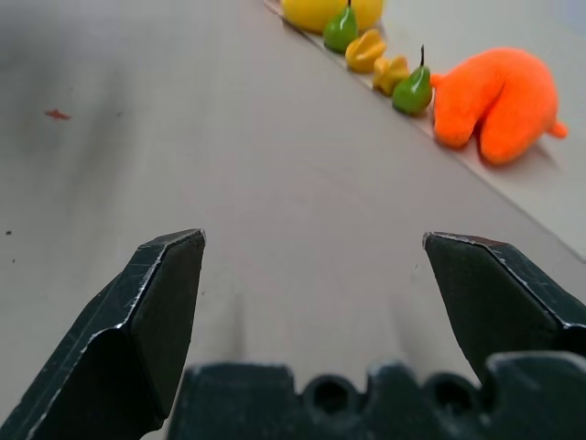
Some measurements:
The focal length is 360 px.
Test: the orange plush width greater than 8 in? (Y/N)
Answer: N
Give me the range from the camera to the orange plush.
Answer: around 10.4 in
